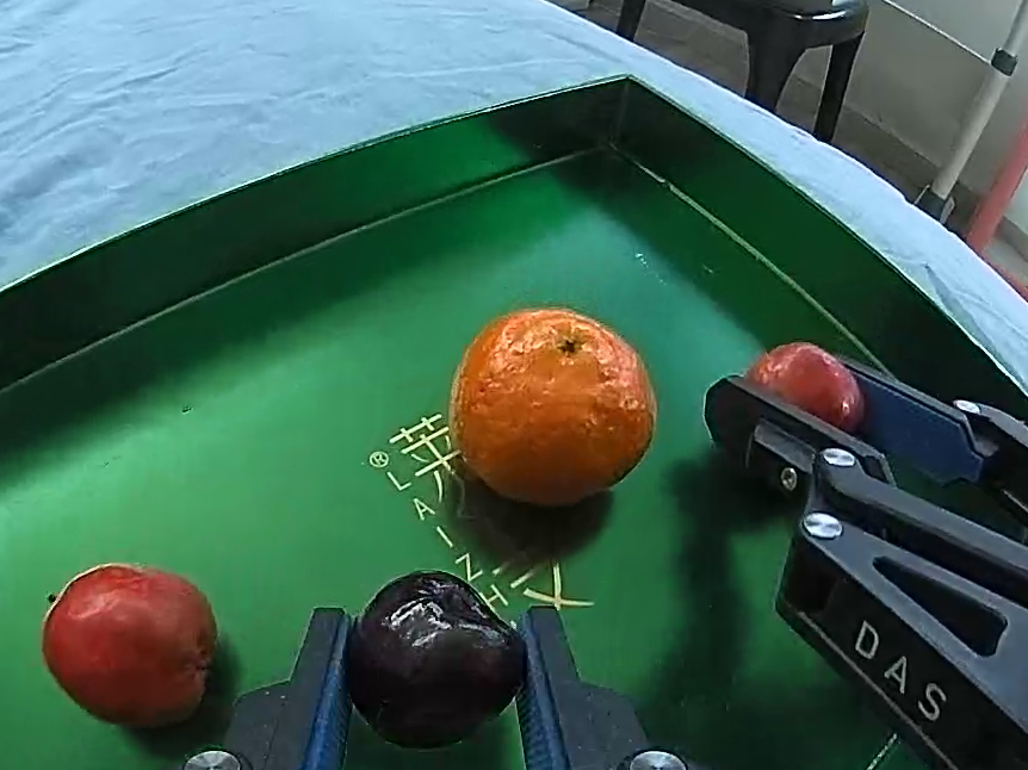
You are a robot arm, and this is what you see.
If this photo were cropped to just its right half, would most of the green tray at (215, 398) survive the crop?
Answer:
No
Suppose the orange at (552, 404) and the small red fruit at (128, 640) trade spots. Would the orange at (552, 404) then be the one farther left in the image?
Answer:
Yes
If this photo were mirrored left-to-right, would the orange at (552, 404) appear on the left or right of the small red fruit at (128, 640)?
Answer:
Left
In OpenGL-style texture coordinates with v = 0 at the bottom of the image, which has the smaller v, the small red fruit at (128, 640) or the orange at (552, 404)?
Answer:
The small red fruit
